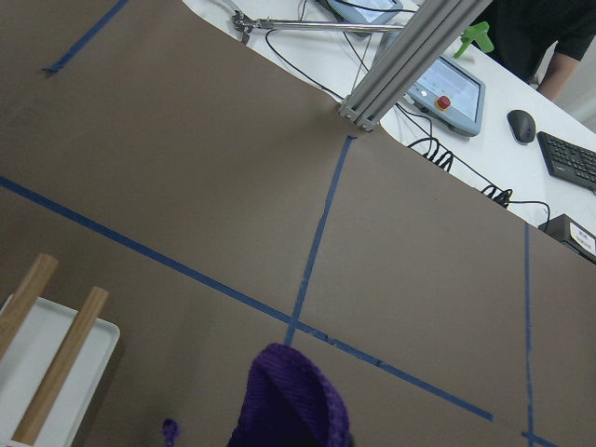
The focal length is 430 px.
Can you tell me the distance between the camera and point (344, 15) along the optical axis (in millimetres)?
1018

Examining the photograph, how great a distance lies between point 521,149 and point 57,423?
1180 mm

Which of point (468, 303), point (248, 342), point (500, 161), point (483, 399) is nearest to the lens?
point (248, 342)

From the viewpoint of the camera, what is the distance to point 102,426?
40.7 cm

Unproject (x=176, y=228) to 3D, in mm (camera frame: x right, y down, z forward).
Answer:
(-148, 3, 525)

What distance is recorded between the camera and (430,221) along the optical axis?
0.73 meters

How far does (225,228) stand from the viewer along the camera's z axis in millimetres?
555

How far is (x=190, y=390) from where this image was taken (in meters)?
0.45

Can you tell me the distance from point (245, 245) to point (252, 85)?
0.911 feet

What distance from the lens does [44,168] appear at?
0.49 m

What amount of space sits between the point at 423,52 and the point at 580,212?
0.82 m

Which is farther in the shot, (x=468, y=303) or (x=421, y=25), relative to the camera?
(x=468, y=303)

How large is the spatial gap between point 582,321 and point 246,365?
0.65m

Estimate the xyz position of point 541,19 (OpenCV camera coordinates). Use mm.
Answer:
(781, -666, 1385)

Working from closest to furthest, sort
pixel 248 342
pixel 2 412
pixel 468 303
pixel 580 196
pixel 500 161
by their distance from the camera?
pixel 2 412
pixel 248 342
pixel 468 303
pixel 500 161
pixel 580 196

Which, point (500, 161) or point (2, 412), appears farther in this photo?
point (500, 161)

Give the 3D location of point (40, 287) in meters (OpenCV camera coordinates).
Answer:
(-0.190, 0.045, 0.319)

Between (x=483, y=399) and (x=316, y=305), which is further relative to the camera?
(x=483, y=399)

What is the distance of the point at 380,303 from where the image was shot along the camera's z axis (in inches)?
24.02

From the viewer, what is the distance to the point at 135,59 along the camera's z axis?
1.989 ft

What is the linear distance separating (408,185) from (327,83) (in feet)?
1.08

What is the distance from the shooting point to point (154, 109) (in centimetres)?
58.4

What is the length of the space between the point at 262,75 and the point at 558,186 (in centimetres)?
89.2
